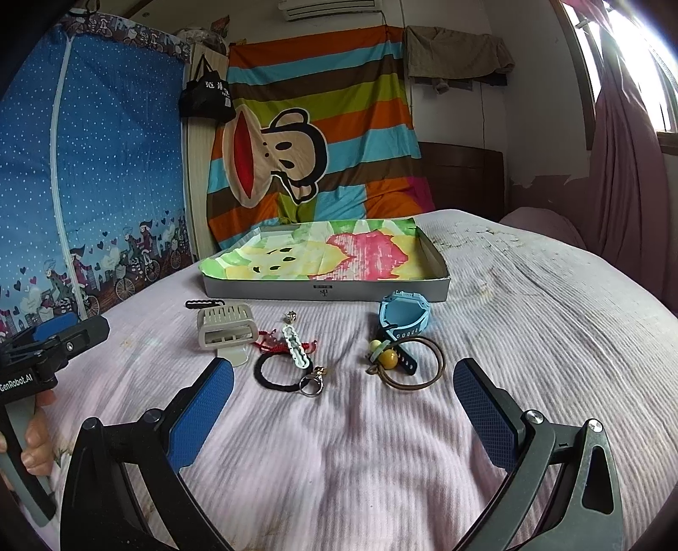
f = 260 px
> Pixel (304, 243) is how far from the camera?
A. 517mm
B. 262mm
A. 517mm
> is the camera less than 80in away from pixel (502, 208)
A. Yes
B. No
A. Yes
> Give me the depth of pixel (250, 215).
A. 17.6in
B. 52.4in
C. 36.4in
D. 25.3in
B. 52.4in
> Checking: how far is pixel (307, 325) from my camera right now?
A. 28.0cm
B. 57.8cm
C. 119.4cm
A. 28.0cm
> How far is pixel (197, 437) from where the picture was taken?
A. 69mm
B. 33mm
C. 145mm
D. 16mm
A. 69mm
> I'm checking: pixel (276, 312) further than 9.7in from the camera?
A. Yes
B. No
A. Yes
